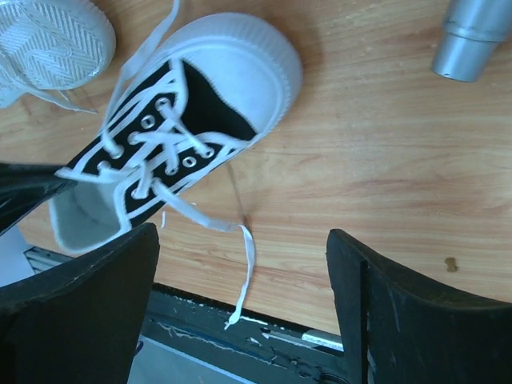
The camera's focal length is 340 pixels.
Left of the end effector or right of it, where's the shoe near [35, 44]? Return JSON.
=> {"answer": "left"}
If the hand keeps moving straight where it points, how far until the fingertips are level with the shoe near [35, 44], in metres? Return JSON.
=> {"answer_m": 0.229}
